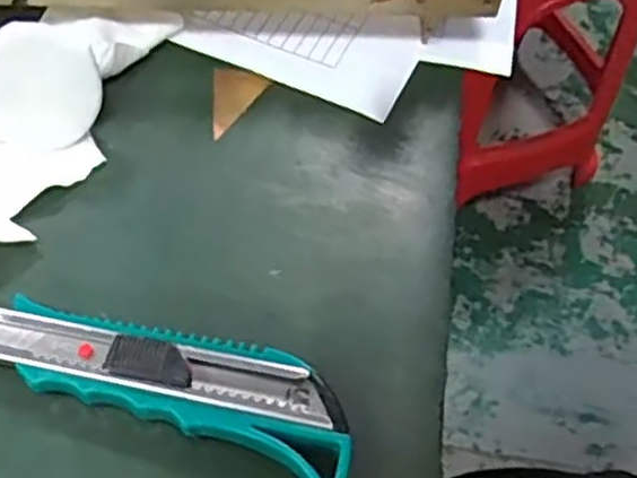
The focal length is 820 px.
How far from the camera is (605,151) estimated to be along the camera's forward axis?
4.466 feet

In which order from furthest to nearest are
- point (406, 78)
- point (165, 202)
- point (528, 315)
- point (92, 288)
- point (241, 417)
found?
point (528, 315)
point (406, 78)
point (165, 202)
point (92, 288)
point (241, 417)

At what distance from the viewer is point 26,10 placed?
14.67 inches

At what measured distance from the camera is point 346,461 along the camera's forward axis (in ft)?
0.88

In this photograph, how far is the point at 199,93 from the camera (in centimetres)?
38.0

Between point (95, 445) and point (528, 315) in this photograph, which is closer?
point (95, 445)

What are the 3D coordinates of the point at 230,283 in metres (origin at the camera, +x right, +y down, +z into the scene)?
(-0.035, 0.018, 0.326)

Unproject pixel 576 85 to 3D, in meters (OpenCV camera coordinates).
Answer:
(0.412, -0.246, 1.389)

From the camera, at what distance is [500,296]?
1209mm

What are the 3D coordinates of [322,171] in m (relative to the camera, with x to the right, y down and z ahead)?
(0.001, -0.029, 0.360)

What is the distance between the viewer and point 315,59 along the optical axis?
1.293 feet

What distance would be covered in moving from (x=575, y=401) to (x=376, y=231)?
0.88 m

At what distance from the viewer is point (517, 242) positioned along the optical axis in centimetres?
125.3

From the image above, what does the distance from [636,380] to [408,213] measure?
0.91m

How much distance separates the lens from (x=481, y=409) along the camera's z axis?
1.11 m

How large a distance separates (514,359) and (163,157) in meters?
0.89

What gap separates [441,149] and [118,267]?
5.99 inches

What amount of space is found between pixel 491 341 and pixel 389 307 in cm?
88.2

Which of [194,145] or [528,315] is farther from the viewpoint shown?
[528,315]

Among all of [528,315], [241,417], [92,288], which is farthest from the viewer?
[528,315]

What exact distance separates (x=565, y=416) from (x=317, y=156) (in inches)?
33.99

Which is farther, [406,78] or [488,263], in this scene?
[488,263]

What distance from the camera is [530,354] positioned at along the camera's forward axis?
3.805 ft
